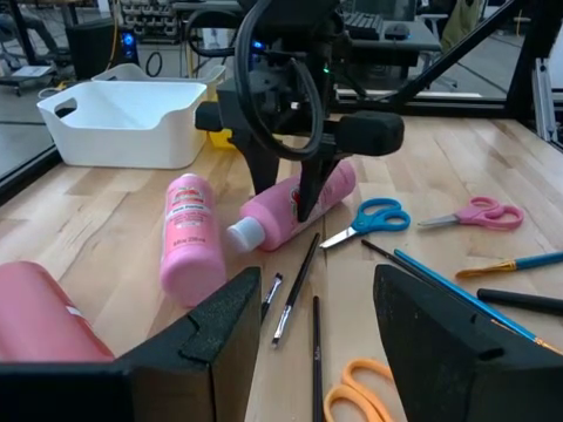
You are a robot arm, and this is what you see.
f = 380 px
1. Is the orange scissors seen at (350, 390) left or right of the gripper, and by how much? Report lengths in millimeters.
right: 30 millimetres
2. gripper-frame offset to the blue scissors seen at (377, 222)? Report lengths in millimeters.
right: 84 millimetres, down: 86 millimetres and forward: 271 millimetres
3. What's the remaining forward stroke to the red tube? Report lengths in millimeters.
82 millimetres
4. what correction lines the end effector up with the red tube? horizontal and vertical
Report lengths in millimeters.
left: 151 millimetres and down: 77 millimetres
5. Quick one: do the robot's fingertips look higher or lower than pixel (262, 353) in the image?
higher
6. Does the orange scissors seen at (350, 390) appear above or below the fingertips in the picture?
below
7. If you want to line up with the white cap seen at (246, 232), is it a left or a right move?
left
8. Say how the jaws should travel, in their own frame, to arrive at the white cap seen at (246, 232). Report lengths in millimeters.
left: 44 millimetres, down: 71 millimetres and forward: 208 millimetres
